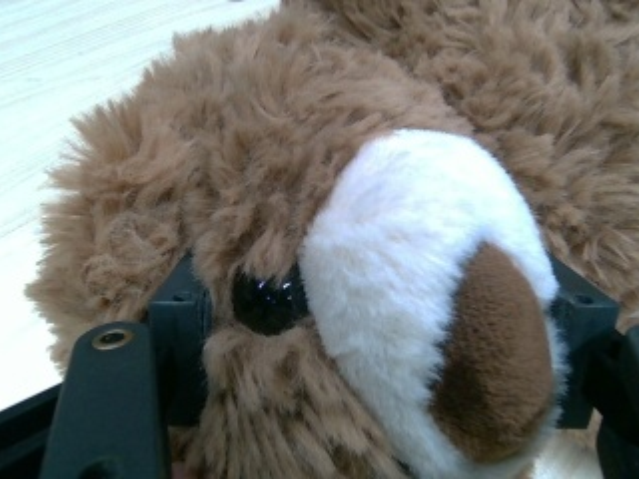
- The white muzzle seen at (420, 270) is how far from the black eye seen at (268, 302) in m? Leave out the unit.
= 0.030
- Compute the depth of the black eye seen at (268, 302) in camera coordinates. Report lengths in m. Leave out the unit.
= 0.084
- How far is the spot at (268, 420) from the spot at (24, 438) in m? Leave out the unit.
= 0.038
- Verify: the spot at (298, 130) has smaller depth from the camera than the white muzzle seen at (420, 270). Write 1 for yes and 0 for no.
= 0
- What's the camera's distance to the spot at (268, 420) in m? Leave out the unit.
= 0.077
- the camera and the spot at (200, 288) less than 0.1 m apart? Write 1 for yes and 0 for no.
= 1
- How far away from the viewer does the spot at (208, 242) sit in m? Leave out the unit.
= 0.089
- depth of the spot at (24, 438)
Report lengths in m. Leave out the unit.
= 0.067
